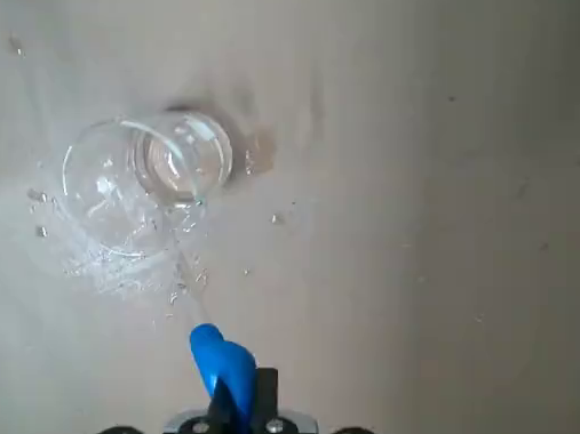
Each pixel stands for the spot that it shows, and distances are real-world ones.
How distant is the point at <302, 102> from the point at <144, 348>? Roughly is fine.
12 inches.
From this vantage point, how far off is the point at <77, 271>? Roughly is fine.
18 inches.
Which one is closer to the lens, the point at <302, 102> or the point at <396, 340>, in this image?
The point at <302, 102>.
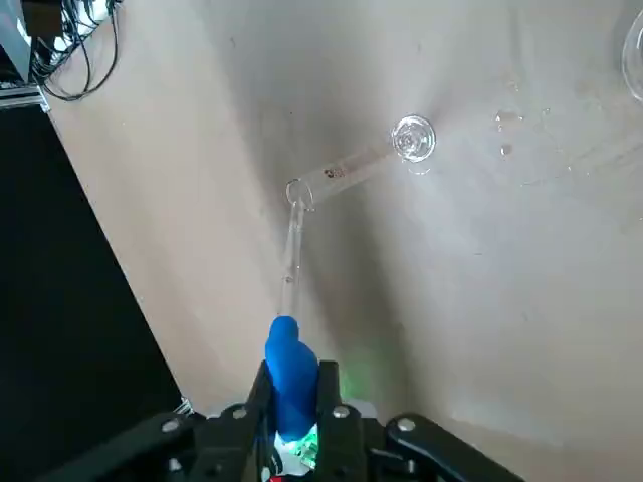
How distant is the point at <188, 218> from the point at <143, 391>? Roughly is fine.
33 inches.
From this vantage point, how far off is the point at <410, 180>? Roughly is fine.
21 inches.
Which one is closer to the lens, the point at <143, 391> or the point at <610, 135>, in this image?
The point at <610, 135>.
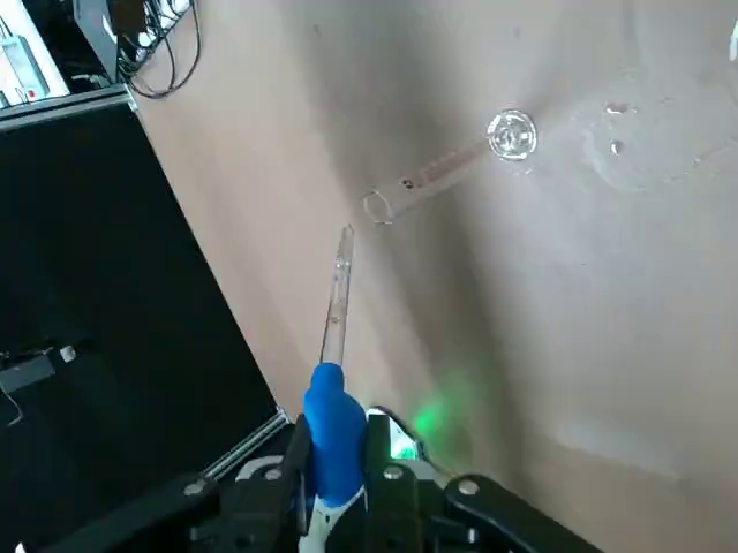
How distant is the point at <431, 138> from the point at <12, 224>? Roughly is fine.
44 inches.
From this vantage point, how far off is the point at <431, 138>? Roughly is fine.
24 inches.
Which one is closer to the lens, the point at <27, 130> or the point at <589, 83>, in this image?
The point at <589, 83>.
